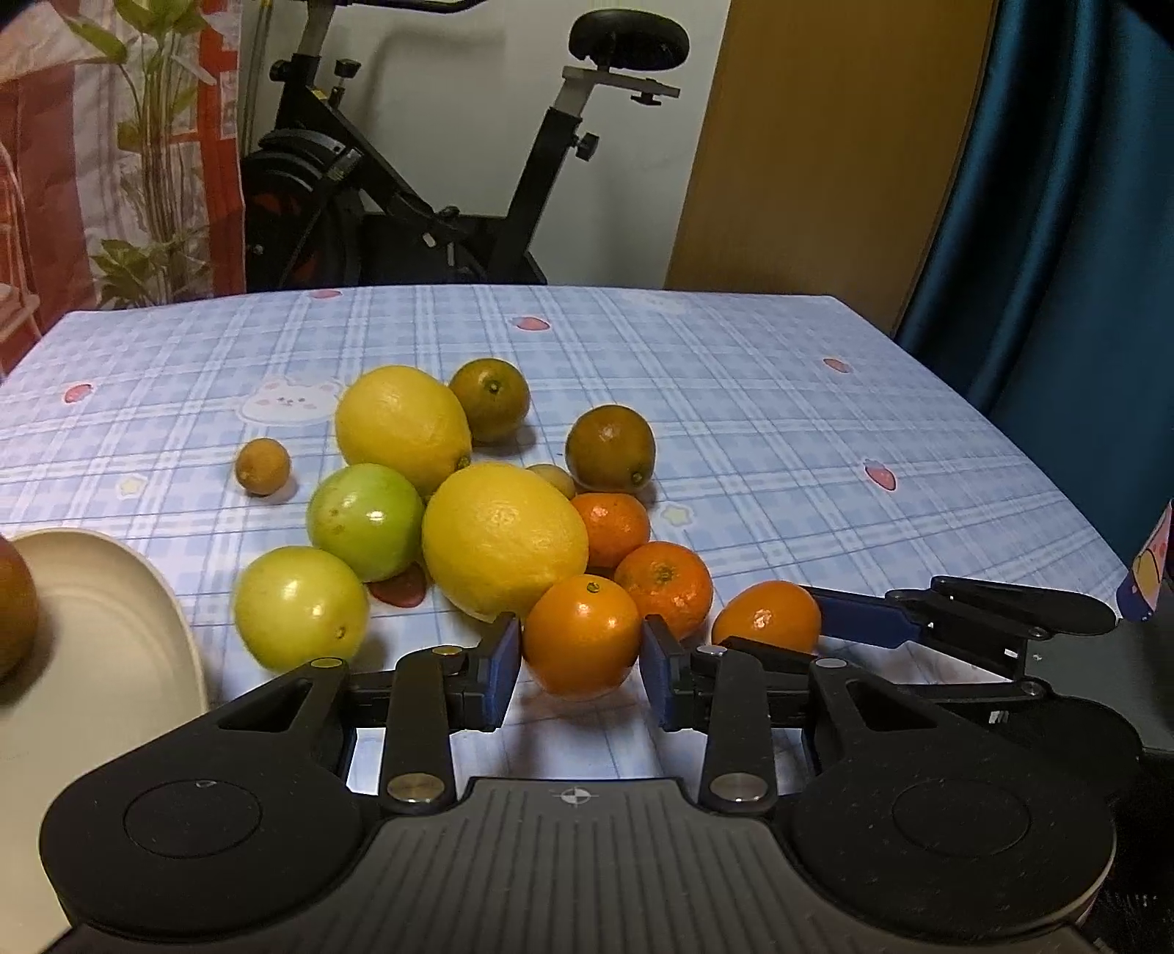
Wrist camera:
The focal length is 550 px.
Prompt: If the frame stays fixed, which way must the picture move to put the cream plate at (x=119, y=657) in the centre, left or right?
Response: right

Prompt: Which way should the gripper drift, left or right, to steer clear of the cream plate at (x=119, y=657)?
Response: right

